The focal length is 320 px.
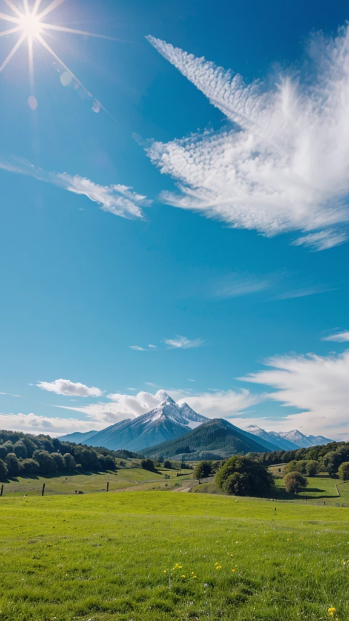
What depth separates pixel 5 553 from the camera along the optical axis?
14.6 m

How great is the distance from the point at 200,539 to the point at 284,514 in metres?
41.3

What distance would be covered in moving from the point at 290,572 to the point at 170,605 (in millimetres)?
4731

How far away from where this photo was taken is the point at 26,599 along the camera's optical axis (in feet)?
31.4

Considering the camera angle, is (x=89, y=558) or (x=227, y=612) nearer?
(x=227, y=612)

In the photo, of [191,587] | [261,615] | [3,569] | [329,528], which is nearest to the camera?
[261,615]

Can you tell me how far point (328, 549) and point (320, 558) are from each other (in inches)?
96.7

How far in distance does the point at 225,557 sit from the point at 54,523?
68.1 ft

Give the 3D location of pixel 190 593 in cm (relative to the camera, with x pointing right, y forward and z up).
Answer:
(51, 997, -893)

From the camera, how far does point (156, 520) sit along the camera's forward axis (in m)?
33.0

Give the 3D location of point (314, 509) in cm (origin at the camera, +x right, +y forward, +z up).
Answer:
(2830, 6397, -4021)

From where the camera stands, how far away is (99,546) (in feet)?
53.8

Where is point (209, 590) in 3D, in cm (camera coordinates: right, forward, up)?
(110, 997, -883)

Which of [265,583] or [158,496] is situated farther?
[158,496]

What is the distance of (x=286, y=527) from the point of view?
89.8ft

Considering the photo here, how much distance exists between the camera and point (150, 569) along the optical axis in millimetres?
11891

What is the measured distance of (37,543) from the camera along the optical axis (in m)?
17.5

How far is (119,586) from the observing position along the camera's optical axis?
1059cm

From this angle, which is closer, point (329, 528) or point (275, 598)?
point (275, 598)

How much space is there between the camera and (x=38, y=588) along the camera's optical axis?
406 inches

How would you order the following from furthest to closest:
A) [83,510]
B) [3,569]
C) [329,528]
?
[83,510] > [329,528] > [3,569]

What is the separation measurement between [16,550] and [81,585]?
722cm

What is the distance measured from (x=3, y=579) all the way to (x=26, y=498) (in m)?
57.2
